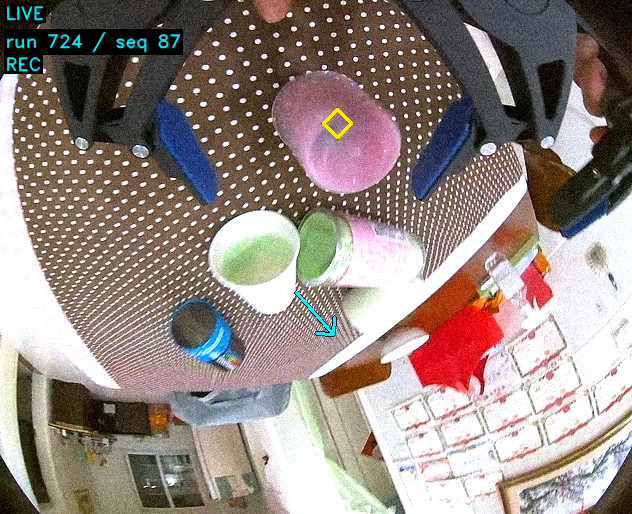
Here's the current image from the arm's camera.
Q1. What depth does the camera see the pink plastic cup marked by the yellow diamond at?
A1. around 0.101 metres

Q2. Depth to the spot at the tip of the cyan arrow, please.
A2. around 0.504 metres

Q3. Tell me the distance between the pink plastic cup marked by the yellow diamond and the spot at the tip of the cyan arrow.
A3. around 0.454 metres

